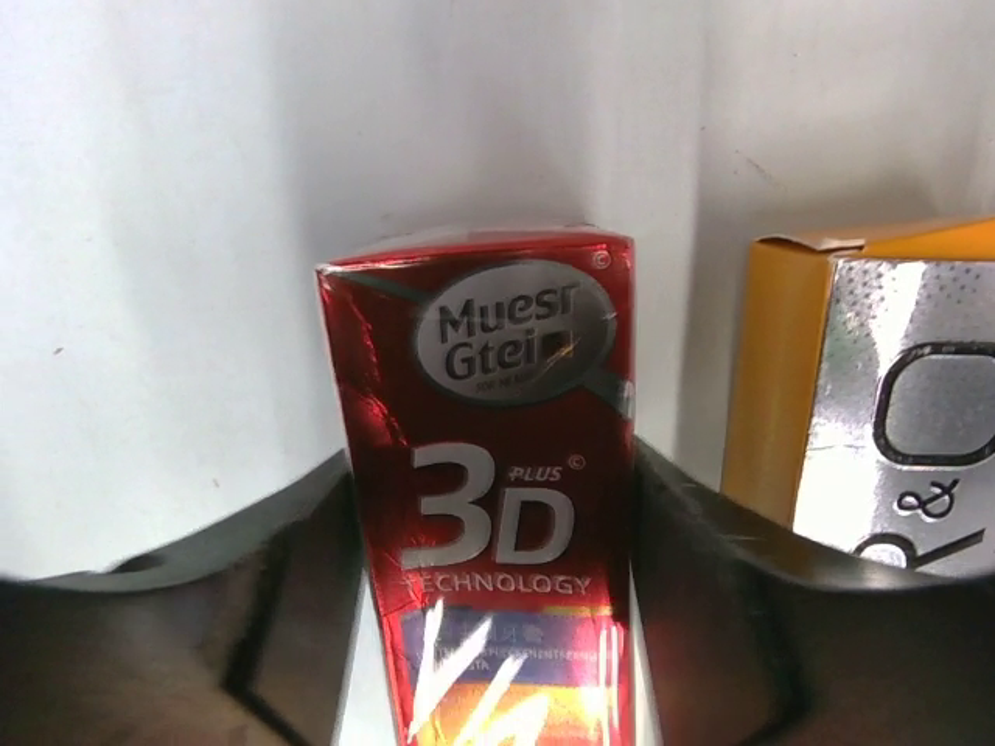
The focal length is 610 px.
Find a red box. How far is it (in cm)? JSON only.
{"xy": [482, 345], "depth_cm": 10.3}
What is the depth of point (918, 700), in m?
0.047
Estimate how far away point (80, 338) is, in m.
0.162
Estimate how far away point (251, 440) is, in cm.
16.7
